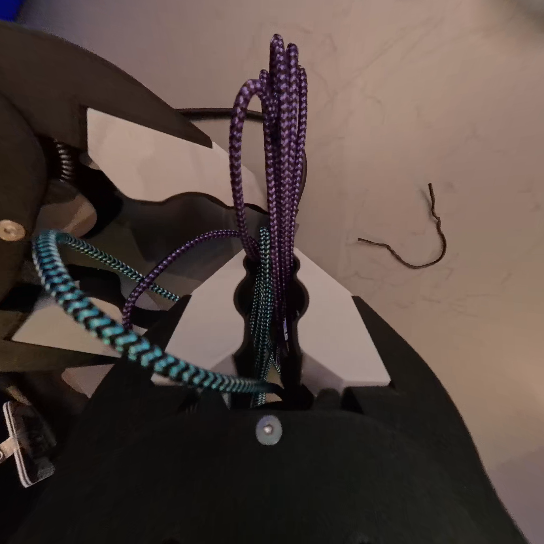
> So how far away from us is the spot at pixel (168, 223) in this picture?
The depth is 16.2 cm.
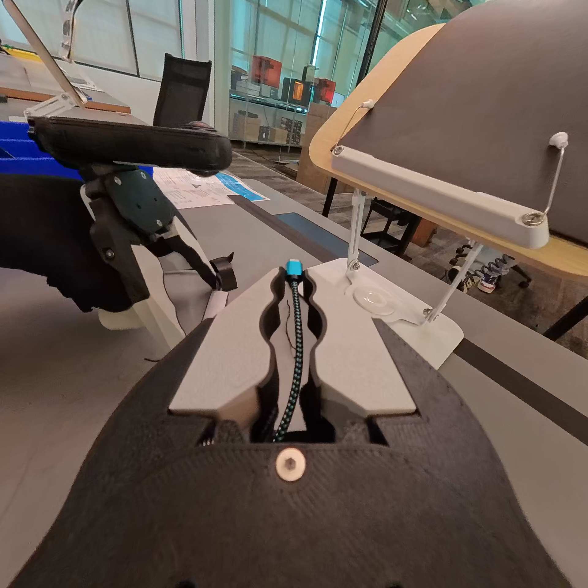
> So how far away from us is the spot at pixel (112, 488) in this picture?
The depth is 4.9 cm.
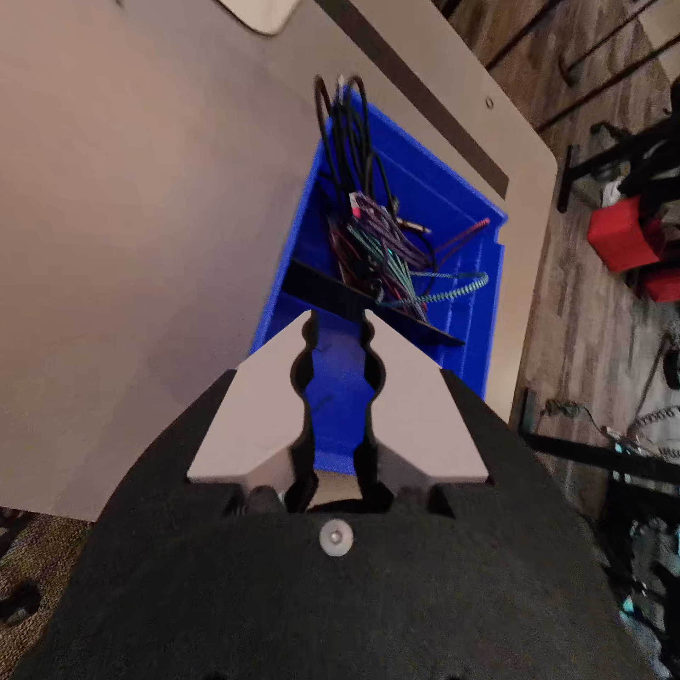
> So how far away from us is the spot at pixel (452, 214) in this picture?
The depth is 31.2 cm.
